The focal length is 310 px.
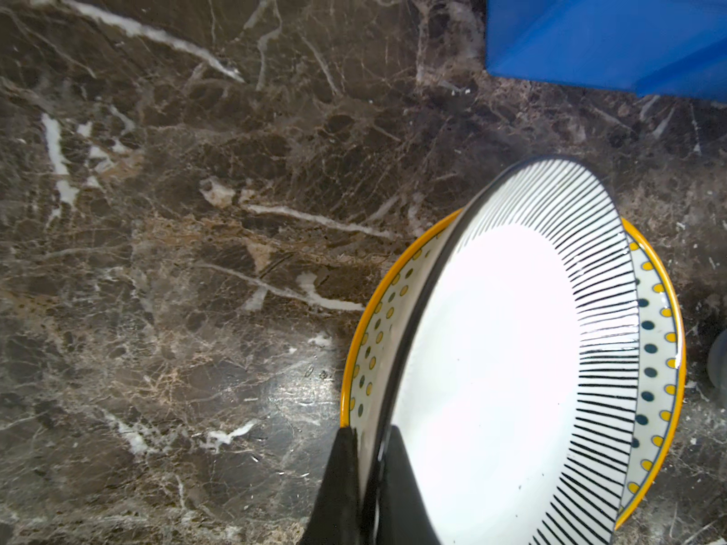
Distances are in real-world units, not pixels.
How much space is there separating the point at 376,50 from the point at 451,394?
0.561ft

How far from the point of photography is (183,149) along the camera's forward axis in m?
0.16

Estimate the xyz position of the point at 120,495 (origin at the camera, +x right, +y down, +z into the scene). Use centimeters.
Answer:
(-13.1, 11.3, 16.5)

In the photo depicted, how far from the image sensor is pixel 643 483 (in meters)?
0.18

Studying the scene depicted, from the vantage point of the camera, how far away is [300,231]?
169 mm

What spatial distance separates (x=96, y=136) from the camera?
0.15m

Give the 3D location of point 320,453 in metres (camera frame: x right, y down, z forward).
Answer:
(-0.026, 0.101, 0.183)

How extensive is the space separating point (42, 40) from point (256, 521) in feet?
0.83

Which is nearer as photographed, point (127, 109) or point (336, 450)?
point (336, 450)

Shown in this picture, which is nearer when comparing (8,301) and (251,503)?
(8,301)

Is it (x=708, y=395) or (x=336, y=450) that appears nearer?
(x=336, y=450)

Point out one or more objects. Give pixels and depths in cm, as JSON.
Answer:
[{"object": "dotted plate", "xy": [656, 331], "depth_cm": 18.1}]

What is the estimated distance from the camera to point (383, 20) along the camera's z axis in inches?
6.59

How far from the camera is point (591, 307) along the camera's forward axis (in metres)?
0.18

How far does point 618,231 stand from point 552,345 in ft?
0.22

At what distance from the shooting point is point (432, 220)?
0.597ft

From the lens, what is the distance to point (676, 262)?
217 mm

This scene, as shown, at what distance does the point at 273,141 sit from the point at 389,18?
90mm
